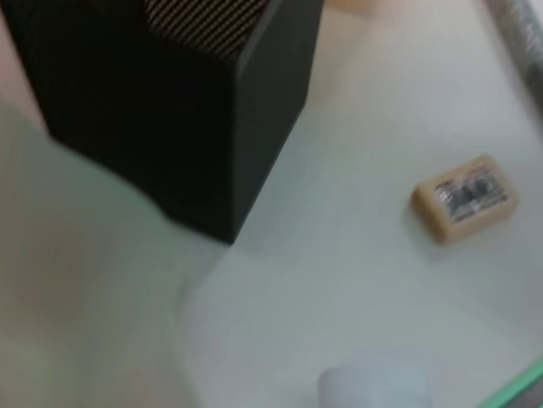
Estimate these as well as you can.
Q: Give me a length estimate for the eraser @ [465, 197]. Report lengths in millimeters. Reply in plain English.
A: It comes to about 35 millimeters.
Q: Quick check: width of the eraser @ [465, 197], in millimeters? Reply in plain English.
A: Approximately 24 millimeters.
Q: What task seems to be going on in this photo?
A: It looks like small desk items are being picked up or sorted on a white surface, though the exact task isn't clear.
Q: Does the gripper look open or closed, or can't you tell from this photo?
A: Can't tell from this photo
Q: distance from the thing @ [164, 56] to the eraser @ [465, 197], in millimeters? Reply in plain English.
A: About 135 millimeters.
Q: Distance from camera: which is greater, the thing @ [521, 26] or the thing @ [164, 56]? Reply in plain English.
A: The more distant is the thing @ [521, 26].
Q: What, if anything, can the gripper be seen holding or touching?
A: Nothing can clearly be seen held or touched by the gripper.
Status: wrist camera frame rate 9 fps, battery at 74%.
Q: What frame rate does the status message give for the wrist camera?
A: The wrist camera frame rate is 9 fps.
